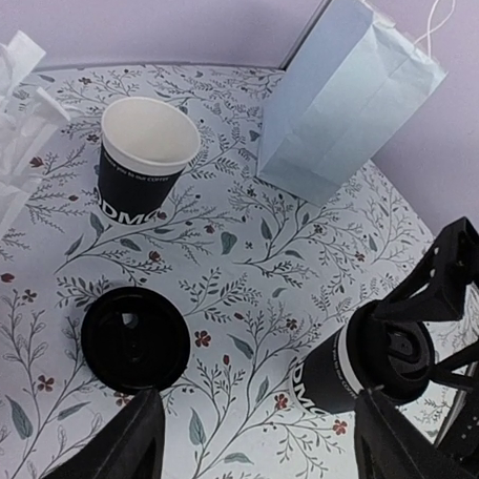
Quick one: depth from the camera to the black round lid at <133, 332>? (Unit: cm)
About 27.9 cm from the camera.
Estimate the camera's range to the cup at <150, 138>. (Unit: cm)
32.4 cm from the camera.
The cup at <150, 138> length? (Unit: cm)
Best guess, 11.8 cm.
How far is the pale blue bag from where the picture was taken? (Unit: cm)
Approximately 37.0 cm.
